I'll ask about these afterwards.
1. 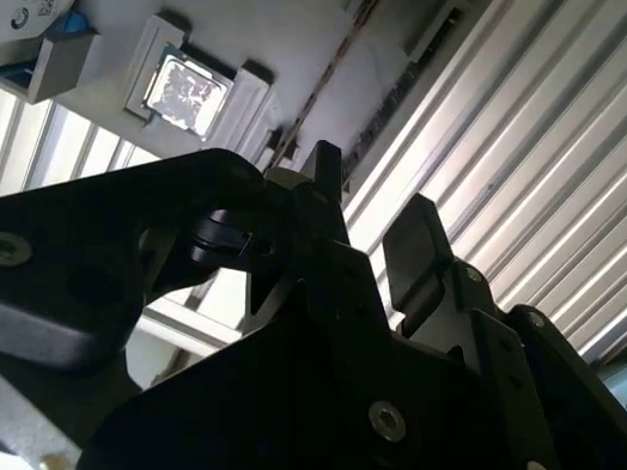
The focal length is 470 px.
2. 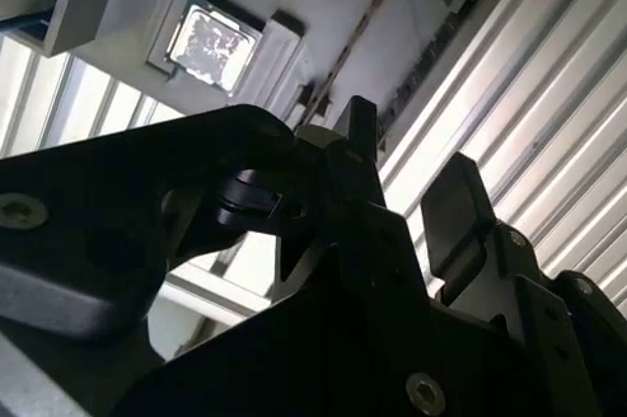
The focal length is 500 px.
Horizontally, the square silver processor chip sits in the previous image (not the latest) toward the left.
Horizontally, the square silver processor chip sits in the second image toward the left.
